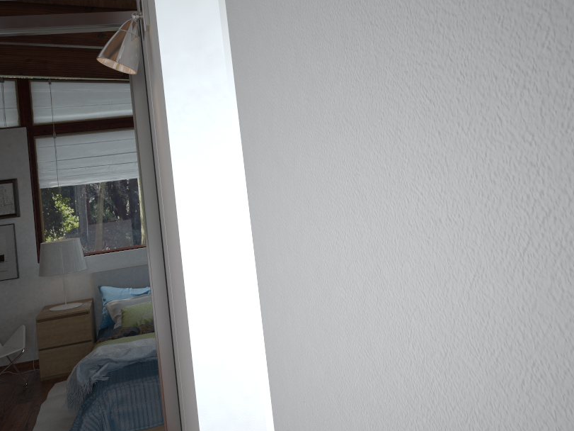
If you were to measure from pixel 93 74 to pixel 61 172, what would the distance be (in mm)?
1027

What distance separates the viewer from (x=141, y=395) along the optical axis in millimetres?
3895

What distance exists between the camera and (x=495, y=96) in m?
0.19

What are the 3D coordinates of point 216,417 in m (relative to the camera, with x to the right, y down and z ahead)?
(-0.16, 0.46, 1.53)

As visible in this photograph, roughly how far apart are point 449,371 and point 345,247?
0.36ft

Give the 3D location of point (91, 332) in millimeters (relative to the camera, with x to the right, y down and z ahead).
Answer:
(-1649, 972, 5468)

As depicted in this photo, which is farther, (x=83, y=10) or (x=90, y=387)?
(x=83, y=10)

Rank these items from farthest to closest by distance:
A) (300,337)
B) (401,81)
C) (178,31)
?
(178,31) → (300,337) → (401,81)

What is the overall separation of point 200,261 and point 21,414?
12.3 feet

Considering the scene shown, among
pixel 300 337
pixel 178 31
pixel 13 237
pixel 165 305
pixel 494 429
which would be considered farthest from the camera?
pixel 13 237

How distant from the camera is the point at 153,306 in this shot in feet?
7.48

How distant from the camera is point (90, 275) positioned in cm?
605

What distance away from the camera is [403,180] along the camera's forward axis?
263mm

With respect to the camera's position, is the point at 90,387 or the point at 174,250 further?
the point at 90,387

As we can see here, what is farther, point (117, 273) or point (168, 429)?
point (117, 273)

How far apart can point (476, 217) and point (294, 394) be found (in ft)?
1.12

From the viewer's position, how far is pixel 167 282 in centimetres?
224

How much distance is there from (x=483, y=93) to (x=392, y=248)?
0.11 meters

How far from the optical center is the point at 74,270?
556cm

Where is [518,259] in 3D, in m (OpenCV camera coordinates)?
(0.07, 0.01, 0.19)

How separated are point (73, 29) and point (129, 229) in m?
4.24

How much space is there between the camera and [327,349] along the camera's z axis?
1.35ft

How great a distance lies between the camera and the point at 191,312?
4.94 feet
